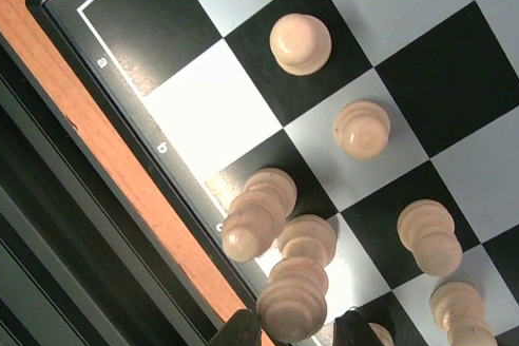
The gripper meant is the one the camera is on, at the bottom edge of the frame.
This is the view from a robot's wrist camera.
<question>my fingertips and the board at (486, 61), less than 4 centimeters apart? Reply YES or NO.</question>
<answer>NO.</answer>
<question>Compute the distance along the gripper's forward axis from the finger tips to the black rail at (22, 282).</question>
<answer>Approximately 6.8 centimeters.</answer>
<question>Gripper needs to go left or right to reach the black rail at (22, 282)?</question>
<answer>Left.</answer>
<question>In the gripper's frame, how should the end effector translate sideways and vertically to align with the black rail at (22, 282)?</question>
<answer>Left 12.0 centimeters, down 4.2 centimeters.</answer>
